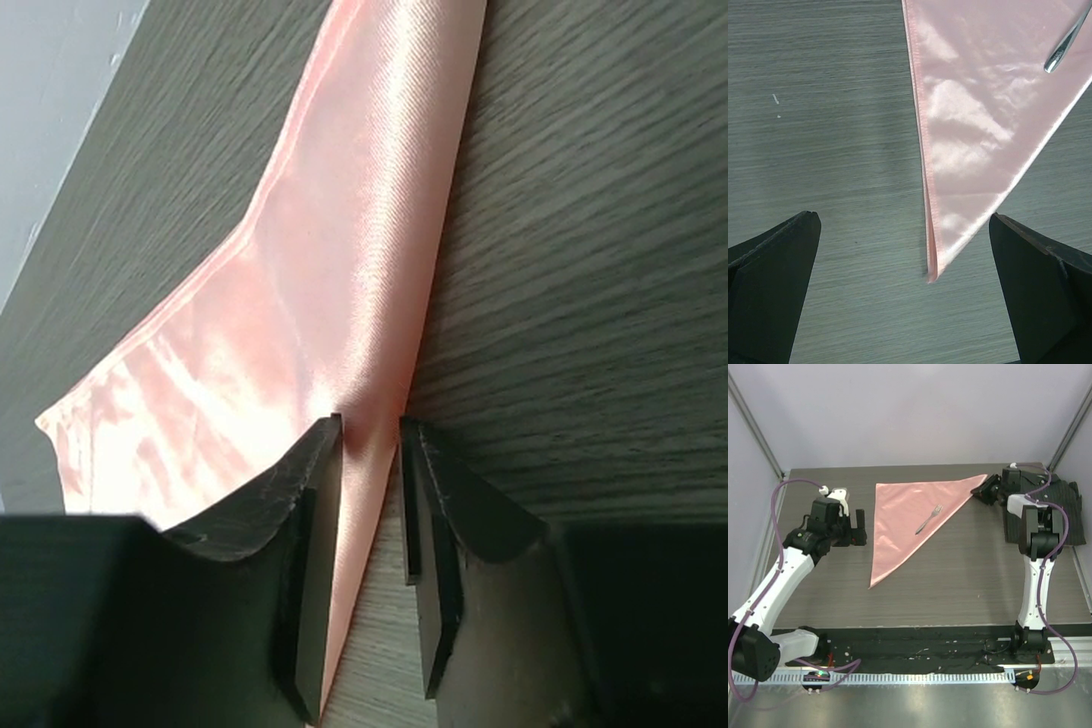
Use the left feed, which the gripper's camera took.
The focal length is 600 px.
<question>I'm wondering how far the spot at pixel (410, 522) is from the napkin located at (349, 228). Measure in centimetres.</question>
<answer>About 7.4 centimetres</answer>
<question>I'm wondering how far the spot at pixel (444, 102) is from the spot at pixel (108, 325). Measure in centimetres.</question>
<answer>About 25.1 centimetres</answer>
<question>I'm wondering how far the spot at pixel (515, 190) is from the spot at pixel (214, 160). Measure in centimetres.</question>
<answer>About 12.4 centimetres</answer>
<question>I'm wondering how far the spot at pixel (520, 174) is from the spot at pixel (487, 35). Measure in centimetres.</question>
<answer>About 2.9 centimetres</answer>
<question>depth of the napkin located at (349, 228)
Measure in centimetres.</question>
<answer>About 14.7 centimetres</answer>
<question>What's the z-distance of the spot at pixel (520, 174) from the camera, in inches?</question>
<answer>About 4.6 inches</answer>
